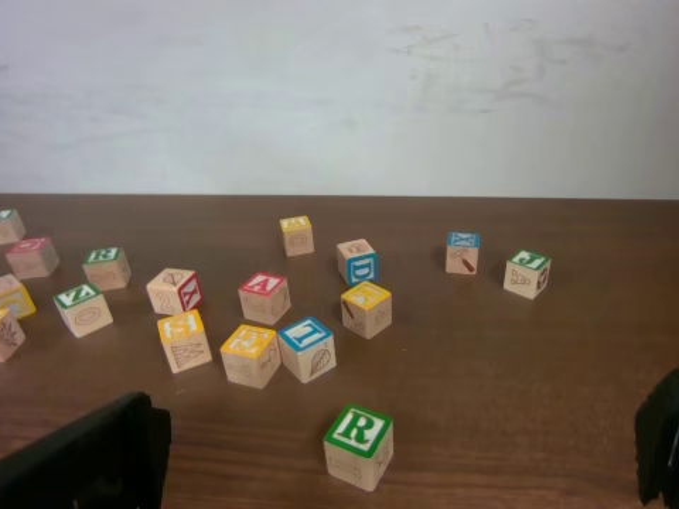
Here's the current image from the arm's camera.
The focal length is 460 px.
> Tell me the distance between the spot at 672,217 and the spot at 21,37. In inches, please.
33.0
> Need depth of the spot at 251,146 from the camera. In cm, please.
62.9
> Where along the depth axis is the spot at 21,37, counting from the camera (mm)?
609
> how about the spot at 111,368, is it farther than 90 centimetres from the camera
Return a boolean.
False
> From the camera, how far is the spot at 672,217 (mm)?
519
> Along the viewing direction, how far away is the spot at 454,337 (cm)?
36.7
